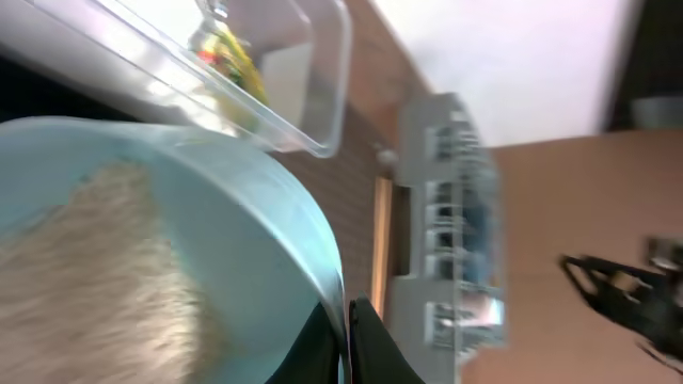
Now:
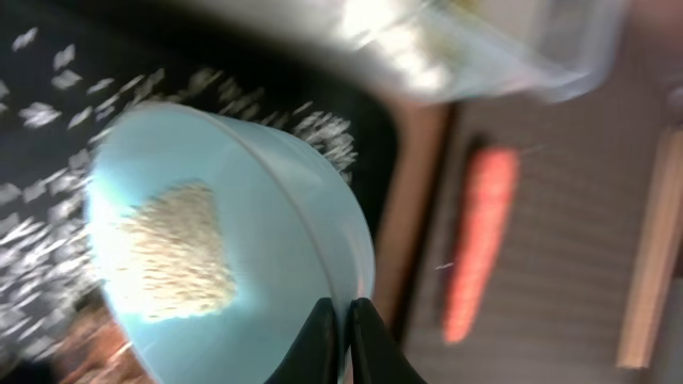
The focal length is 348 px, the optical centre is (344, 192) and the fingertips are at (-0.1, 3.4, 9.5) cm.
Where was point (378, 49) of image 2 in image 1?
[182, 107]
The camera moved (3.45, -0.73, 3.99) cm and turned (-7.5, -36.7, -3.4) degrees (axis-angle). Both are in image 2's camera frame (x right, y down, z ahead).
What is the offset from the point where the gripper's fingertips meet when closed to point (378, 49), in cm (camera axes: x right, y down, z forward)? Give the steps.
Match in image 1: (182, 107)
Lens distortion: small
Corrected for the turn = (182, 107) rotated by (7.5, 36.7, 3.4) degrees = (421, 61)
Shift in x = 421 - 378 = 43 px
Pixels from centre = 421 - 344 = 77 px
Depth = (focal length · move right - pixels from centre · move ahead) / shift = (348 · 3.45 - 77 · 3.99) / 43 = (1200.6 - 307.23) / 43 = 893.37 / 43 = 20.8 cm
Right of the camera = (x - centre x) · depth / focal length = (378 - 344) · 20.8 / 348 = 2.0 cm
Down from the camera = (y - centre y) · depth / focal length = (49 - 192) · 20.8 / 348 = -8.5 cm
From the fingertips = (right, down, depth) - fingertips = (2.0, -8.5, 20.8) - (-0.1, 3.4, 9.5) = (2.1, -11.9, 11.3) cm
Is that point where the fingertips would close? no
